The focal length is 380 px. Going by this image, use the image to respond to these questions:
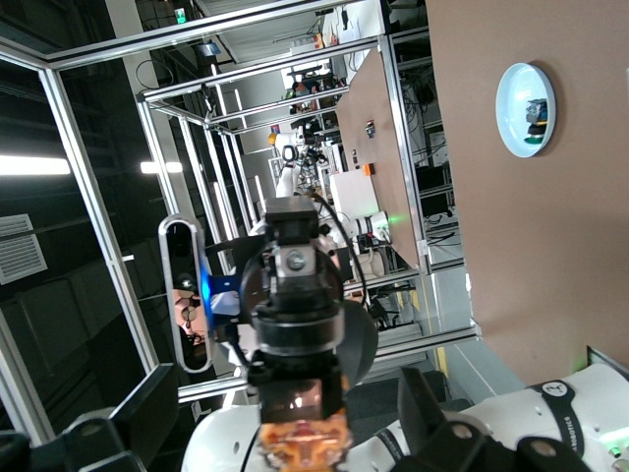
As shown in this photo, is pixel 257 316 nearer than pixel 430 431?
No

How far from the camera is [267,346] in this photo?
0.434 ft

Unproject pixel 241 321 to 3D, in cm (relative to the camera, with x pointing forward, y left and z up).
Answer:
(28.4, 5.6, -6.2)

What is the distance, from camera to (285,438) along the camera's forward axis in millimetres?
134

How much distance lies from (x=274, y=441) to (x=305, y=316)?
47 millimetres

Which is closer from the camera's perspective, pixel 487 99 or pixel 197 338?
pixel 197 338

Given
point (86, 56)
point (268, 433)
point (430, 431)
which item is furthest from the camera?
point (86, 56)

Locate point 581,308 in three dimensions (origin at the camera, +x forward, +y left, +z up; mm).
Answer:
(740, -519, -139)

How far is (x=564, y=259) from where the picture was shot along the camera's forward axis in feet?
2.49

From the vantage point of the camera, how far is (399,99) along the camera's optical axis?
1.80 meters

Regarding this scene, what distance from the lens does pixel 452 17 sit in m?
1.00

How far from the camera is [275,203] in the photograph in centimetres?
20.1

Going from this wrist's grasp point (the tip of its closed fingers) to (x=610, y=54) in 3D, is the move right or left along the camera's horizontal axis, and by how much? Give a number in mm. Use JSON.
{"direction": "right", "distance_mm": 438}

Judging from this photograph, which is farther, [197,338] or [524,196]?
[524,196]

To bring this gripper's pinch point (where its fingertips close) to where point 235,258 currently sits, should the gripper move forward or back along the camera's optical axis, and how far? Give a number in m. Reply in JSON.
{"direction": "forward", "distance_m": 0.125}

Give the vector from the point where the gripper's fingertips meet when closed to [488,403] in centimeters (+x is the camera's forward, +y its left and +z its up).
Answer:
(51.7, -32.1, -24.0)

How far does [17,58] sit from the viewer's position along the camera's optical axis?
1.05 meters

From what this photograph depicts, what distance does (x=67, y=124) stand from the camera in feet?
3.83

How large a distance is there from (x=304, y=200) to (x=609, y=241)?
0.65m

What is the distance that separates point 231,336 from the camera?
28.7 centimetres

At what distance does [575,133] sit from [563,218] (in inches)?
6.67

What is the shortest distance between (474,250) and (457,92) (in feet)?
1.58

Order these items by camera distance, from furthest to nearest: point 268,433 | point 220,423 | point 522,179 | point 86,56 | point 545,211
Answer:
1. point 86,56
2. point 522,179
3. point 545,211
4. point 220,423
5. point 268,433

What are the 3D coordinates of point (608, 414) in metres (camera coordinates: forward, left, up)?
(0.624, -0.483, -0.292)

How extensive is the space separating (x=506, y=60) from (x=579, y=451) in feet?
2.48

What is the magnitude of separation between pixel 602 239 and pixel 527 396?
306mm

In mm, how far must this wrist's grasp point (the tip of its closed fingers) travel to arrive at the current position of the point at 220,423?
395
